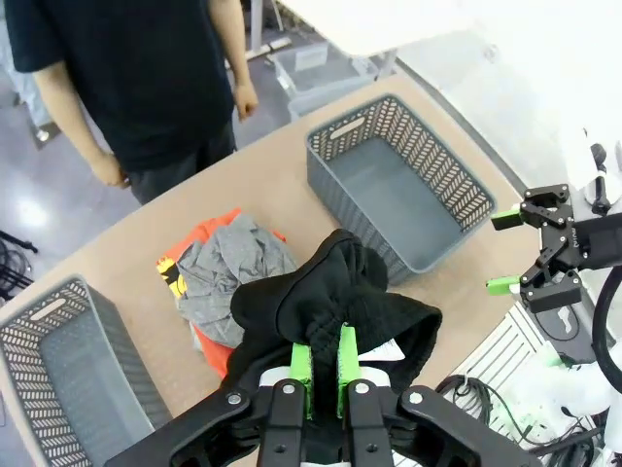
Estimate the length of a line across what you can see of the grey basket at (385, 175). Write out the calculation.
Physical size ≈ 24.3 cm
Edges: (342, 225), (441, 140)
Size in pixels = √((441 - 342)² + (225 - 140)²) = 130 px
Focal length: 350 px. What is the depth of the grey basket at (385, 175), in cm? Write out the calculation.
Depth = focal length · physical size / size in pixels = 350 · 24.3 / 130 = 65.4 cm
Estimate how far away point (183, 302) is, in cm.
48.9
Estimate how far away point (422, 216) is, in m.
0.675
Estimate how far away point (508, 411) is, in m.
0.656
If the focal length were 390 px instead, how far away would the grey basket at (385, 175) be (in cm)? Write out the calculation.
Depth = focal length · physical size / size in pixels = 390 · 24.3 / 130 = 72.9 cm
